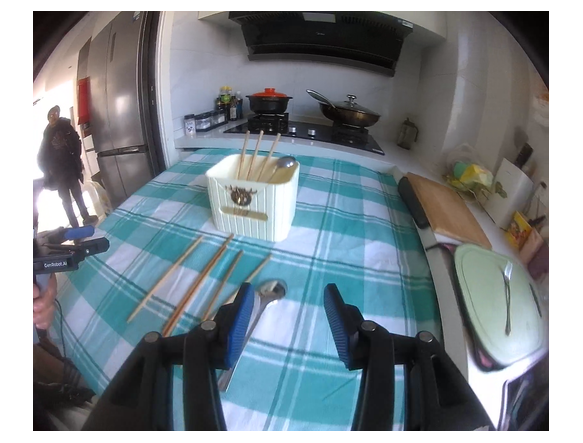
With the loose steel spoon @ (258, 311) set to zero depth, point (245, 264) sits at 6.4 cm.
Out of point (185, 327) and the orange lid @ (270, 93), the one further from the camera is the orange lid @ (270, 93).
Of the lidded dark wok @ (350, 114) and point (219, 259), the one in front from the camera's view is point (219, 259).
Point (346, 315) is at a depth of 8.3 cm.
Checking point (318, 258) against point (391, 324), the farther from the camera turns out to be point (318, 258).
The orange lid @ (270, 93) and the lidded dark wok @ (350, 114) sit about 42.6 cm from each other.
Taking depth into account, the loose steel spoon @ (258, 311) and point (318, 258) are 14.7 cm apart.
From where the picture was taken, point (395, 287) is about 31.2 cm away.
